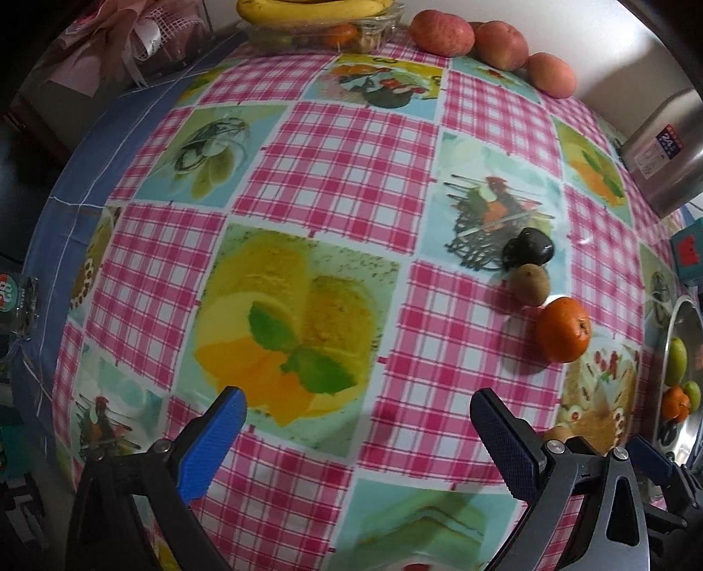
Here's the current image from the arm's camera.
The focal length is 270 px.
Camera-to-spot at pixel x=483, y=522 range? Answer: That's 12.1 centimetres.
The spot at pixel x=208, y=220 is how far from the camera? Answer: Roughly 16.0 centimetres.
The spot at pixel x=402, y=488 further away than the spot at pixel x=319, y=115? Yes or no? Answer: No
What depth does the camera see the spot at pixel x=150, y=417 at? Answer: Close to 13.3 centimetres.
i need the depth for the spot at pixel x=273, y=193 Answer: It's 16.3 centimetres away.
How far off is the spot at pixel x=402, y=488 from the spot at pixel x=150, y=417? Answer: Close to 16.9 centimetres.
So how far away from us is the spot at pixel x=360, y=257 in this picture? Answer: Looks like 15.5 centimetres.
